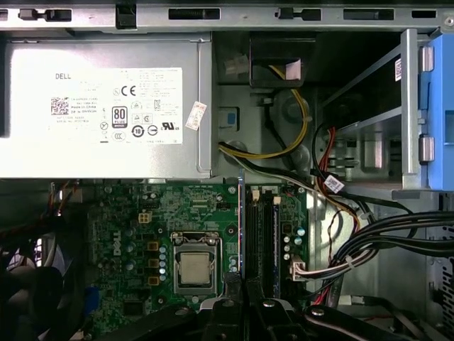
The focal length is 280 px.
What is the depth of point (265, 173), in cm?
29.7
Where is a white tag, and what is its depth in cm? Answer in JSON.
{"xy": [199, 108], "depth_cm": 15.6}
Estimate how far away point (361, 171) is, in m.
0.30
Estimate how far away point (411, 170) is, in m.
0.15
